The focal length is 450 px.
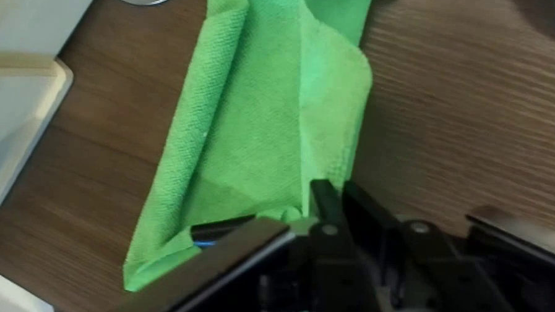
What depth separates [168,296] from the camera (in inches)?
3.83

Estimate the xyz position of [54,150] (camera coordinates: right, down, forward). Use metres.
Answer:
(-0.181, -0.005, 0.365)

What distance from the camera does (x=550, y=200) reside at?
25.0cm

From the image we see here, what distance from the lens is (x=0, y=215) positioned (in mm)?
397

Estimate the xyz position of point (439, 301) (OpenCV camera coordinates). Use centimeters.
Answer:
(3.3, 2.9, 9.1)

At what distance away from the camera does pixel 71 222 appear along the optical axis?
37.0cm

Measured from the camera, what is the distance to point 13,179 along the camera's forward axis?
14.79 inches

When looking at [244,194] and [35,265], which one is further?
[35,265]

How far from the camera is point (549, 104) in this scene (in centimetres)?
24.3

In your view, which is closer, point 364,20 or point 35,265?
point 364,20

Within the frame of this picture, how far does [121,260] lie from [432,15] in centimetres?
28.5

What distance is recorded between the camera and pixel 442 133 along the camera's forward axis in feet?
0.863

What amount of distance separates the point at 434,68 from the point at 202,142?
0.489 ft

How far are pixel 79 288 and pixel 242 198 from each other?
7.15 inches

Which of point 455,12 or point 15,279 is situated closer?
point 455,12

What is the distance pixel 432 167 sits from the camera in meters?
0.268

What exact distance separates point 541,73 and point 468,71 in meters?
0.036

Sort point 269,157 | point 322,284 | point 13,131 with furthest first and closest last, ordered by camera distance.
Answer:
1. point 13,131
2. point 269,157
3. point 322,284

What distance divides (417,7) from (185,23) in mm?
150

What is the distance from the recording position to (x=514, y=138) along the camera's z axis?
9.90 inches

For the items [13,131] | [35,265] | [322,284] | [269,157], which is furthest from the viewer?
[35,265]

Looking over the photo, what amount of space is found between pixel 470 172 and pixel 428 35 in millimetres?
81

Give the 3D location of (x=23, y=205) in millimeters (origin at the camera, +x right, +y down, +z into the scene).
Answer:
(-218, 43, 386)
